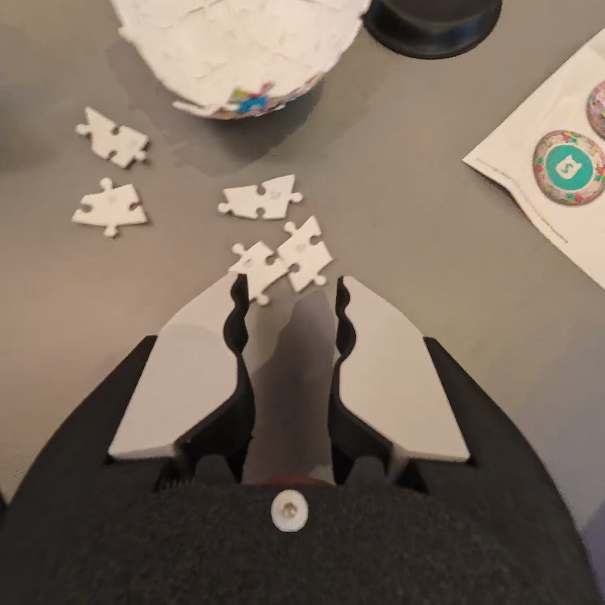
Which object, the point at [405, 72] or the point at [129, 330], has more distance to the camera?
the point at [405, 72]
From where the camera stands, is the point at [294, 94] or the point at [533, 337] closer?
the point at [294, 94]
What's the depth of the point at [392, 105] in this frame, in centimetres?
18.4cm
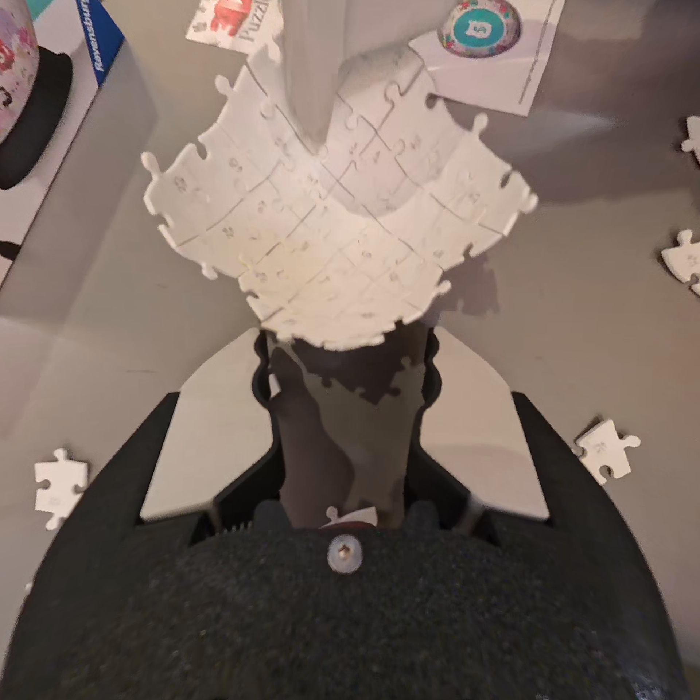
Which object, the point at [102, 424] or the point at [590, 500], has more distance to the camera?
the point at [102, 424]
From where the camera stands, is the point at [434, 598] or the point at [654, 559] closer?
the point at [434, 598]
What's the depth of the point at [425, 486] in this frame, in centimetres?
7.1cm
